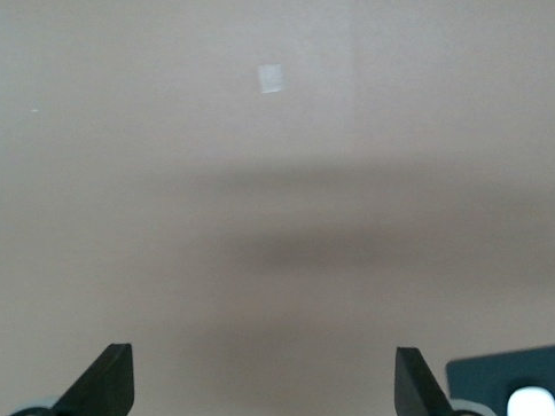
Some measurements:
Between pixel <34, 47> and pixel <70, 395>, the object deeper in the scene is pixel <34, 47>.
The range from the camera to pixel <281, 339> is 57.2 centimeters.
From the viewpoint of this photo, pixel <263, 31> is 48.2 centimeters away.
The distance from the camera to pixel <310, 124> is 50.3 centimeters.
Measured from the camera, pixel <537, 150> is 48.8 centimeters away.
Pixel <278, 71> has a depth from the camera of 49.2 centimeters.
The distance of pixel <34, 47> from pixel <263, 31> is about 26.4 centimeters.
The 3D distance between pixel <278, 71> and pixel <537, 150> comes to 30.7 centimeters.
